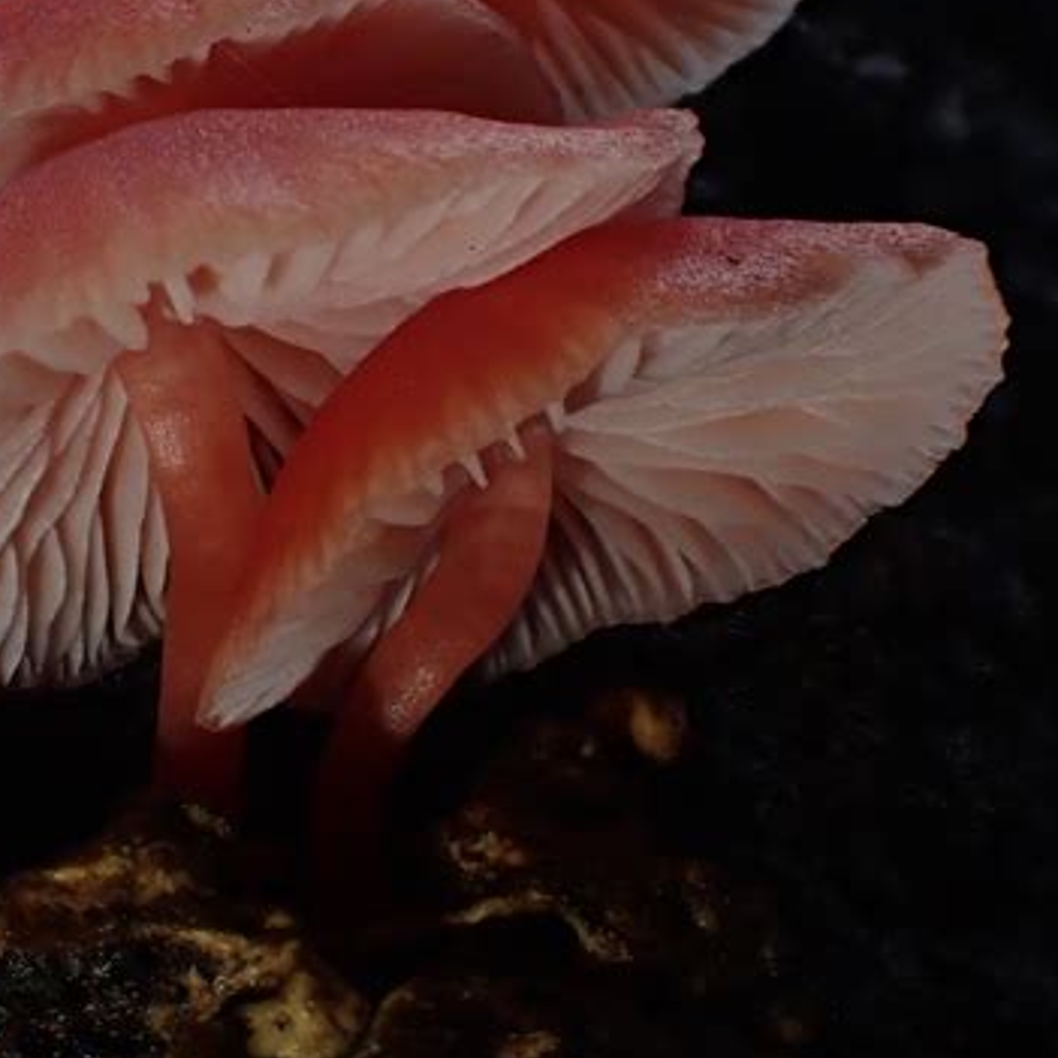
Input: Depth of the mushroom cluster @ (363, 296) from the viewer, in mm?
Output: Depth: 58 mm.
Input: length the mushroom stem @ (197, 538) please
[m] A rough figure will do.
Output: Around 0.01 m, longest side.
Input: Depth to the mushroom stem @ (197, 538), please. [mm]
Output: About 62 mm.
